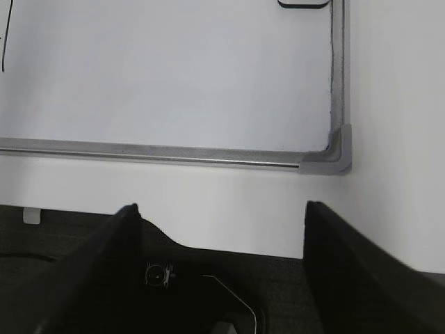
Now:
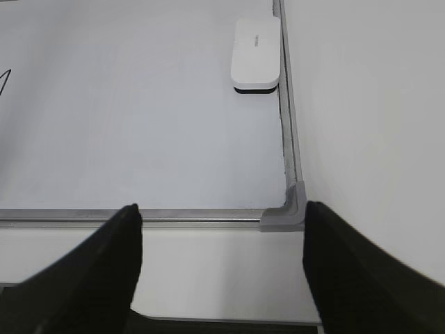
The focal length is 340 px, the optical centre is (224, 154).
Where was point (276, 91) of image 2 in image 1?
[328, 6]
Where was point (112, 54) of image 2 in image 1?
out of view
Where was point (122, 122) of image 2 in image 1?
[148, 42]
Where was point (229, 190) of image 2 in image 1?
[267, 129]
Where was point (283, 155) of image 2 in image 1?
[329, 91]
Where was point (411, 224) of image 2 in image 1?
out of view
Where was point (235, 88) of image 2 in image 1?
[278, 2]
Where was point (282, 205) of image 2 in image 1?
[324, 149]
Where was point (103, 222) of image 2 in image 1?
[139, 158]
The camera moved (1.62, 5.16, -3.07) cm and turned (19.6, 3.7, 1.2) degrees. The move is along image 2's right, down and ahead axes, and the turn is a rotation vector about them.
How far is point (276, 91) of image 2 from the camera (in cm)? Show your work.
Match in image 1: (328, 6)
Lens distortion: small
Without the rotation = (328, 6) rotated by (-19.6, -3.7, -1.2) degrees = (295, 130)
Shift in y = 130 - 91 = 39 px
Pixels from centre = 130 - 154 = -24 px
Depth = (focal length * move down - pixels from centre * move ahead) / shift = (340 * 5.16 - (-24) * (-3.07)) / 39 = (1754.4 - 73.68) / 39 = 1680.72 / 39 = 43.1 cm
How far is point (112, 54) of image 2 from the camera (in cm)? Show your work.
Match in image 1: out of view, so can't triangulate
Depth ≈ 50.4 cm
